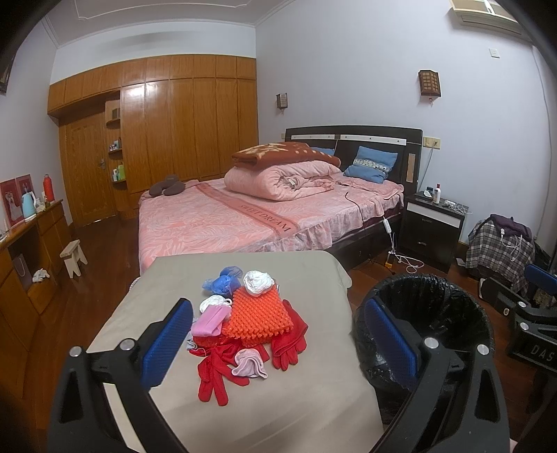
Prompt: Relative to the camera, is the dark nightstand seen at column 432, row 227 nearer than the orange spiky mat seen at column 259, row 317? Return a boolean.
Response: False

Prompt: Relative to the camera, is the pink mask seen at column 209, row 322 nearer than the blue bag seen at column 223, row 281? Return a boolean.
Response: True

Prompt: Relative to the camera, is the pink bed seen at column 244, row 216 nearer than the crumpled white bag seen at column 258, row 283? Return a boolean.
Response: False

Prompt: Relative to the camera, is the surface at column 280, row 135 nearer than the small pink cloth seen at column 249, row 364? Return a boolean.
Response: False

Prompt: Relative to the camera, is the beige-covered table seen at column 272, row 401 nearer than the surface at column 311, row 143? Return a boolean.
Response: True

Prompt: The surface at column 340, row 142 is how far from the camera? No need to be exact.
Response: Roughly 210 cm

